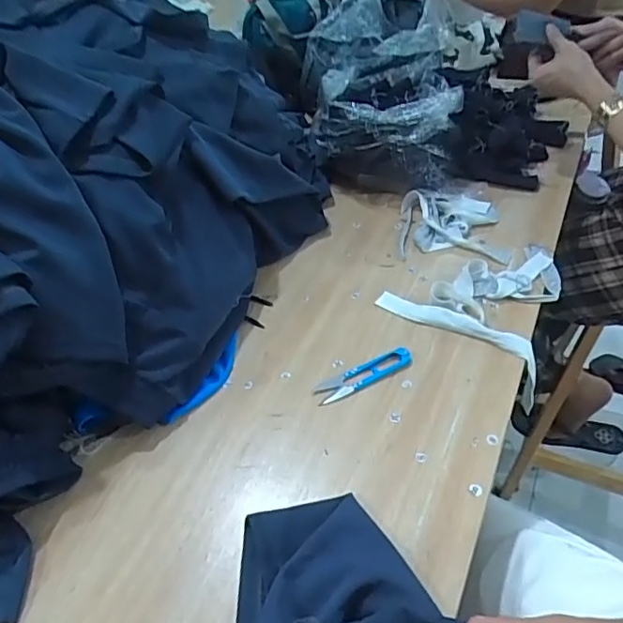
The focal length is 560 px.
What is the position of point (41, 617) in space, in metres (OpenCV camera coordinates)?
(-0.238, 0.271, 0.495)

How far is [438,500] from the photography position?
1.736 ft

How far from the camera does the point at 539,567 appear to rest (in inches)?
20.57

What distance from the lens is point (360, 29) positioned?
979 mm

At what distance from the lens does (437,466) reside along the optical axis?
551 millimetres

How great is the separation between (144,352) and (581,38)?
744 mm

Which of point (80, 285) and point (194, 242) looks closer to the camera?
point (80, 285)

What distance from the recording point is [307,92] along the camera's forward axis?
1.09 m

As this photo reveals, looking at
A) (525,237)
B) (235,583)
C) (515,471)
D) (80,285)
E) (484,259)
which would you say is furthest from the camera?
(515,471)

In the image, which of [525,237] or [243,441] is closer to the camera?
[243,441]

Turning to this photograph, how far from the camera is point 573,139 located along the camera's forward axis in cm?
96.1

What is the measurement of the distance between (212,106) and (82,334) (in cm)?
34.1

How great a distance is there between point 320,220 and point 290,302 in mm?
161

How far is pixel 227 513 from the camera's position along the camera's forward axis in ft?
1.78

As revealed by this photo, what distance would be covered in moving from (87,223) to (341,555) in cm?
40.9

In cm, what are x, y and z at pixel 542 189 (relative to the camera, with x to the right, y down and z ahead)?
(36.1, -19.1, 87.4)

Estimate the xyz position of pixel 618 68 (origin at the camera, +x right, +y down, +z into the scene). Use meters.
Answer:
(0.457, -0.360, 0.832)

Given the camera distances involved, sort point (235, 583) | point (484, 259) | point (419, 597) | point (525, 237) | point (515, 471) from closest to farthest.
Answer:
point (419, 597) → point (235, 583) → point (484, 259) → point (525, 237) → point (515, 471)

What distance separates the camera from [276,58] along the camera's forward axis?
3.717ft

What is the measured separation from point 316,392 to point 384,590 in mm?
234

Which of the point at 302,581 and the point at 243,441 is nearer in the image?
the point at 302,581

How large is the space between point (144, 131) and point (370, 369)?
37.4cm

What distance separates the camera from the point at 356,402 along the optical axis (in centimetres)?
62.5
